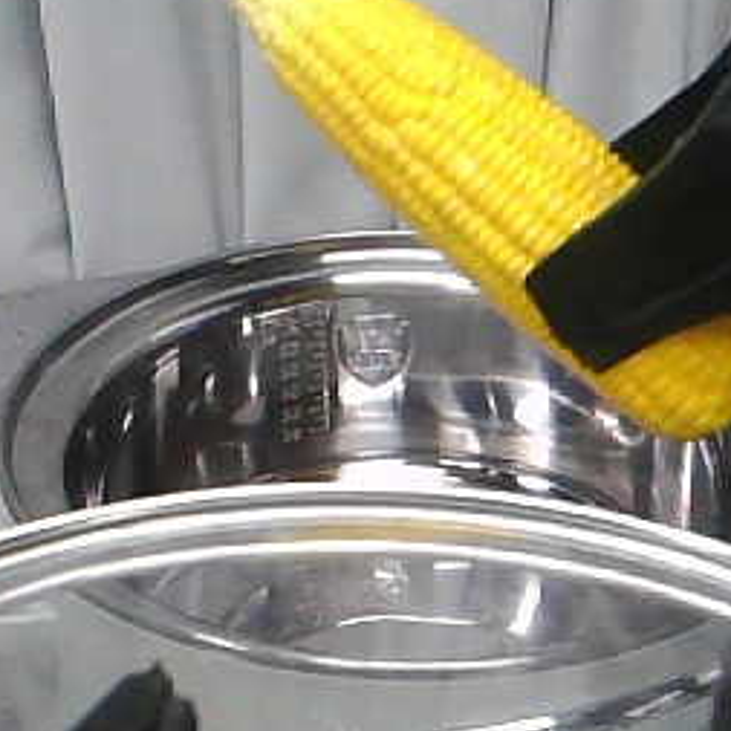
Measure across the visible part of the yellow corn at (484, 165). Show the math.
Real span: about 4.6 cm
Opposite edges: (419, 235), (547, 98)
Span in the image = sqrt((547 - 419)^2 + (235 - 98)^2) = 187 px
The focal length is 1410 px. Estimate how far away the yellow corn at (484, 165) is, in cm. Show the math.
Distance from the camera = focal length * real span / span in the image = 1410 * 4.6 / 187 = 34.7 cm
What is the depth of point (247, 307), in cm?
48.4
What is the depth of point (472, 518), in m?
0.210
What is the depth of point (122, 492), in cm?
43.6
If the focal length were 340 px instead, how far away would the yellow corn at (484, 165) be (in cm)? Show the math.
Distance from the camera = focal length * real span / span in the image = 340 * 4.6 / 187 = 8.4 cm
